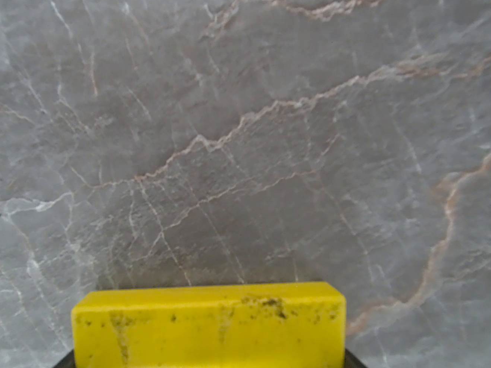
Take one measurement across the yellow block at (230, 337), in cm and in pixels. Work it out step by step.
Physical size ≈ 7.9 cm
Edges: (74, 345), (345, 332)
Size in the image = sqrt((345 - 74)^2 + (345 - 332)^2) = 271 px
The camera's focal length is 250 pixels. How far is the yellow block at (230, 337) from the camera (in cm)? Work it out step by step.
Distance = focal length * physical size / size in the image = 250 * 7.9 / 271 = 7.3 cm
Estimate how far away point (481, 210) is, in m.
0.095
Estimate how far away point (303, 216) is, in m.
0.094
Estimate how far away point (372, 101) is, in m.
0.090
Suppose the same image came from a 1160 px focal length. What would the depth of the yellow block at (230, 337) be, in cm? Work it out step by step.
Distance = focal length * physical size / size in the image = 1160 * 7.9 / 271 = 33.8 cm
